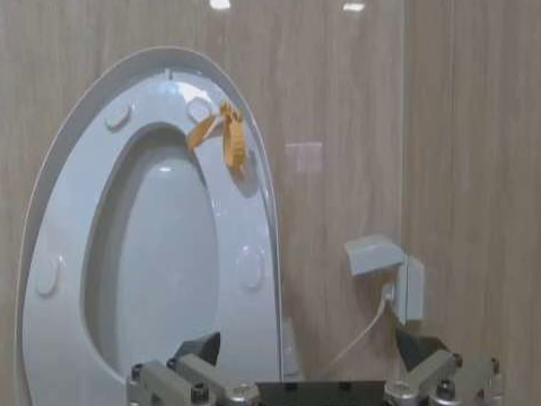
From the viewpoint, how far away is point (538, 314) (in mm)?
399

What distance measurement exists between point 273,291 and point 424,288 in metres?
0.385

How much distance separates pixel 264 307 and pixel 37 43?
2.479 ft

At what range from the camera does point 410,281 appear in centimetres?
74.5

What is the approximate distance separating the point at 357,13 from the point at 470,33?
0.345 m

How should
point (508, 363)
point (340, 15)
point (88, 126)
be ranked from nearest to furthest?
point (508, 363)
point (88, 126)
point (340, 15)

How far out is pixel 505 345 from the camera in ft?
1.498

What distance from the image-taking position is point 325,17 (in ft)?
2.845

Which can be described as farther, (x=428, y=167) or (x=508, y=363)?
(x=428, y=167)

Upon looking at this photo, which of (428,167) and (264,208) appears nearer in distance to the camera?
(264,208)

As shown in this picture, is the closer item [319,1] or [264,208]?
[264,208]

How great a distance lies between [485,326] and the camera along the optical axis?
1.669ft

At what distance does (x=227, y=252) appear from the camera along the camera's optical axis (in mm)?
539

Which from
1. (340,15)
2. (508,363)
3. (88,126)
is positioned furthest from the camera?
(340,15)

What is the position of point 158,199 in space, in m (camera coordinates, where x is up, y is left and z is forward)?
(0.004, 0.185, 0.620)

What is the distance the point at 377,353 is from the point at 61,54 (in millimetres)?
926

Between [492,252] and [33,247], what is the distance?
672 millimetres

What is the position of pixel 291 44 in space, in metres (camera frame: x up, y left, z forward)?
(0.279, -0.051, 0.872)

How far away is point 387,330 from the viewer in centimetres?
87.9

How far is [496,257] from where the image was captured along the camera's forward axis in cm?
48.4

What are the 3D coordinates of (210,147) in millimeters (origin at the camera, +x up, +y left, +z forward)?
(64, 92, 576)

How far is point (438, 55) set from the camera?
0.679 metres

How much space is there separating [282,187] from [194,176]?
306 mm
